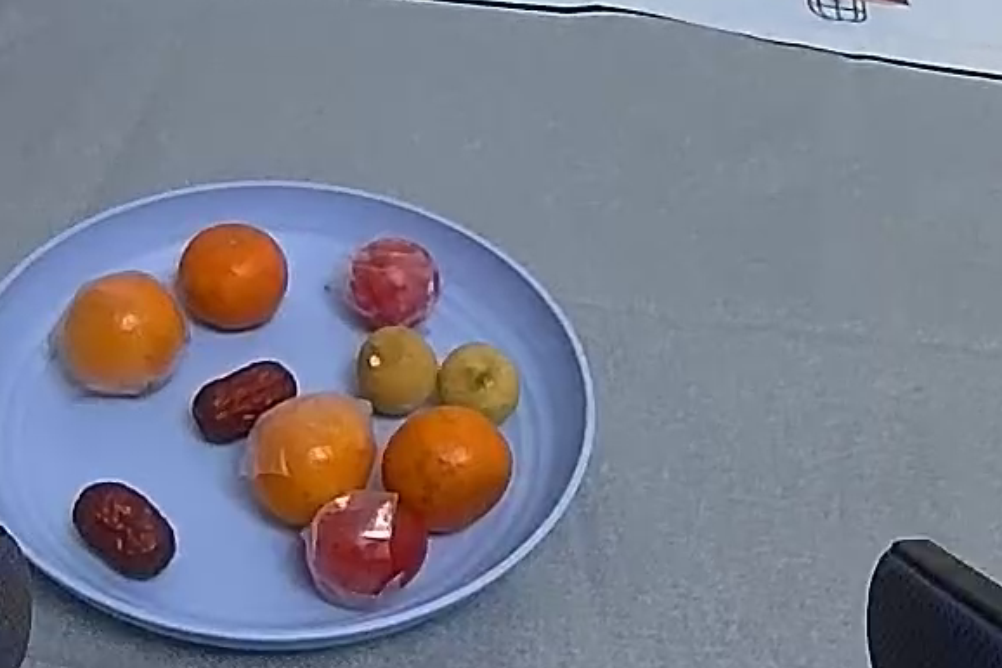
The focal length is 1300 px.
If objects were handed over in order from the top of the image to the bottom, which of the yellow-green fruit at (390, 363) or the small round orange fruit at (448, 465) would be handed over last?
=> The small round orange fruit
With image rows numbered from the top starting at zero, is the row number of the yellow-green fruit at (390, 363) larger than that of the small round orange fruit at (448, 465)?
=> No
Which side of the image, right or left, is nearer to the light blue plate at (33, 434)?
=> Left
